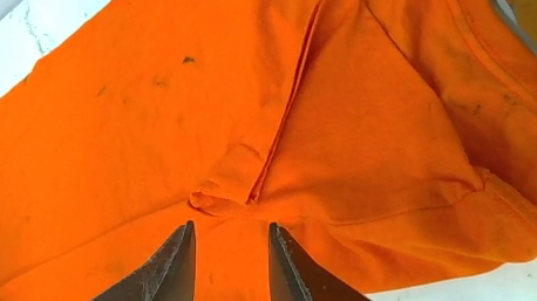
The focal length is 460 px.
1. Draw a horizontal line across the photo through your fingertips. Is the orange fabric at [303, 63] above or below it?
Above.
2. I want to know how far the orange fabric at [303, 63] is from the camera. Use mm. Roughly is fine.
295 mm.
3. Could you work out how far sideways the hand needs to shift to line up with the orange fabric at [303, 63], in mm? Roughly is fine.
Right: 45 mm.
